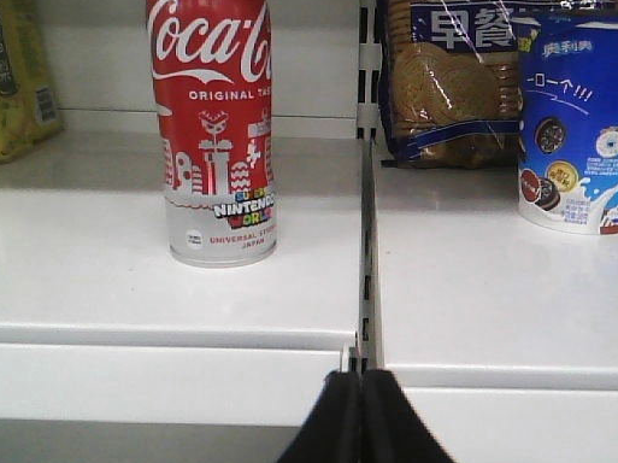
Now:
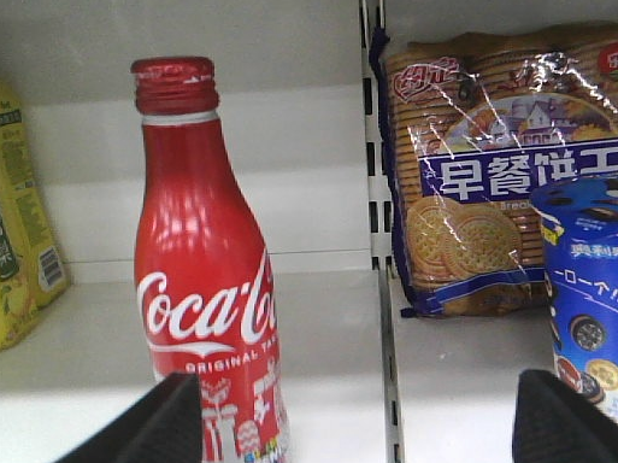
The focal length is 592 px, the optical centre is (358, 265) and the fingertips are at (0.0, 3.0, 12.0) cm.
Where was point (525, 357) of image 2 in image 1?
[493, 193]
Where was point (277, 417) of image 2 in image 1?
[266, 171]
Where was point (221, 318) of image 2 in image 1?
[223, 47]
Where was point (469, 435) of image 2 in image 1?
[437, 231]
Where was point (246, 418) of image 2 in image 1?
[239, 159]
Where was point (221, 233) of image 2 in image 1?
out of view
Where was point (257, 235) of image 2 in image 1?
out of view
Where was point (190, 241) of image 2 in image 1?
out of view
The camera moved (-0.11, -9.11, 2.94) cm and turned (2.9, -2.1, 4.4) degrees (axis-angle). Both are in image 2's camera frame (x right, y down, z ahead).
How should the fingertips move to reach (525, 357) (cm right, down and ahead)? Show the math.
Same point in image 1: (493, 193)
Lens distortion: small
Corrected for the turn = (493, 193) rotated by (-2.9, 2.1, -4.4) degrees = (510, 212)
Disparity in y = 212 − 357 = -145 px
Pixels from centre = 212 − 265 = -53 px
Depth = (focal length × move down − pixels from centre × move ahead) ÷ disparity = (592 × (-9.11) − (-53) × 2.94) ÷ (-145) = (-5393.12 − (-155.82)) ÷ (-145) = -5237.3 ÷ (-145) = 36.1 cm
Right of the camera = (x − centre x) × depth ÷ focal length = (525 − 358) × 36.1 ÷ 592 = 10.2 cm
Down from the camera = (y − centre y) × depth ÷ focal length = (357 − 265) × 36.1 ÷ 592 = 5.6 cm
From the fingertips = (right, down, depth) − fingertips = (10.2, 5.6, 36.1) − (0.0, 3.0, 12.0) = (10.2, 2.6, 24.1) cm
Between the fingers? no
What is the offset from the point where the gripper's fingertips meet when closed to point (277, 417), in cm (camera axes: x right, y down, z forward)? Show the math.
Same point in image 1: (266, 171)
Lens distortion: small
Corrected for the turn = (266, 171) rotated by (-2.9, 2.1, -4.4) degrees = (283, 208)
Disparity in y = 208 − 417 = -209 px
Pixels from centre = 208 − 265 = -57 px
Depth = (focal length × move down − pixels from centre × move ahead) ÷ disparity = (592 × (-9.11) − (-57) × 2.94) ÷ (-209) = (-5393.12 − (-167.58)) ÷ (-209) = -5225.54 ÷ (-209) = 25.0 cm
Right of the camera = (x − centre x) × depth ÷ focal length = (277 − 358) × 25.0 ÷ 592 = -3.4 cm
Down from the camera = (y − centre y) × depth ÷ focal length = (417 − 265) × 25.0 ÷ 592 = 6.4 cm
From the fingertips = (right, down, depth) − fingertips = (-3.4, 6.4, 25.0) − (0.0, 3.0, 12.0) = (-3.4, 3.4, 13.0) cm
Between the fingers? no
